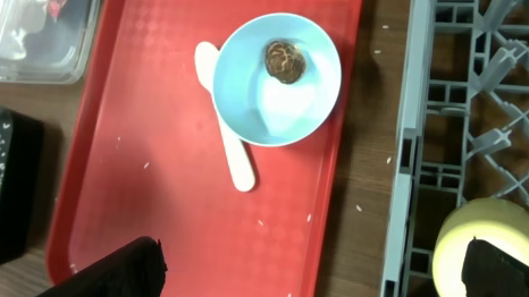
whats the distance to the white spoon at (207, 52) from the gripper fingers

~32.5 cm

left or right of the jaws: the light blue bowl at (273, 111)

left

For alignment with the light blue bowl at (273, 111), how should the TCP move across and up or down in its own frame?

left: 3.9 cm and down: 7.0 cm

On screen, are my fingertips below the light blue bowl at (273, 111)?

yes

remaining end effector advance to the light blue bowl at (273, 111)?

~26.1 cm

